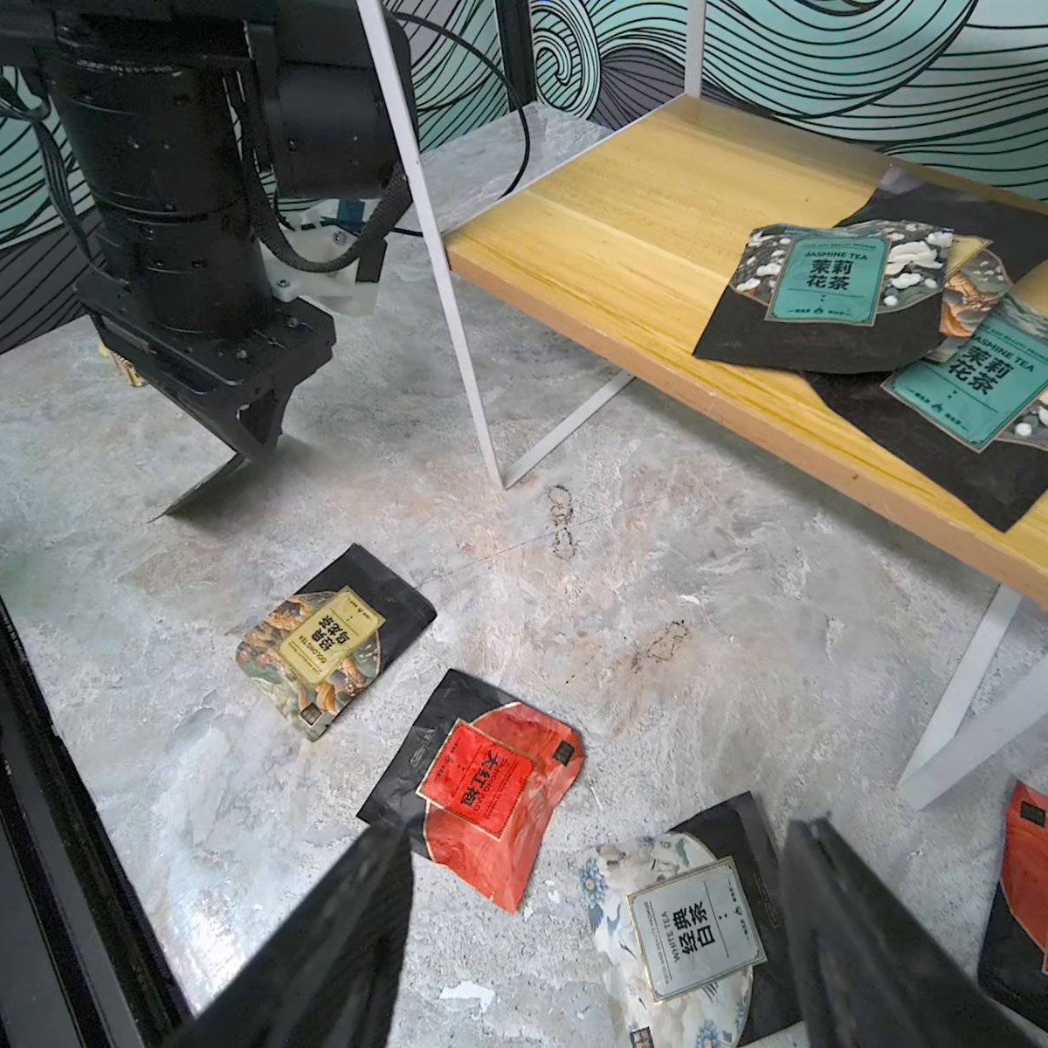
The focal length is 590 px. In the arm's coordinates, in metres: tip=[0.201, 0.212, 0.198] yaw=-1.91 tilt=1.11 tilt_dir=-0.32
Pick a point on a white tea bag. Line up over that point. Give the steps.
White tea bag: pixel (694, 934)
Where the gripper would land: (606, 939)
Offset right in the picture ≈ 0.037 m
Offset up in the picture ≈ 0.003 m
Picture right, in the arm's axes = (cos(yaw), sin(yaw)) = (cos(-1.91), sin(-1.91)) = (-0.333, -0.943)
Picture up, in the arm's axes = (-sin(yaw), cos(yaw)) = (0.943, -0.333)
Move = offset right * picture right + offset up * picture up = 0.037 * (-0.333, -0.943) + 0.003 * (0.943, -0.333) = (-0.009, -0.036) m
Target = tip + move = (0.201, 0.212) + (-0.009, -0.036) = (0.192, 0.176) m
Length of the move = sqrt((-0.009)^2 + (-0.036)^2) = 0.037 m
Already lined up (within 0.02 m)? 0.037 >= 0.02, so no
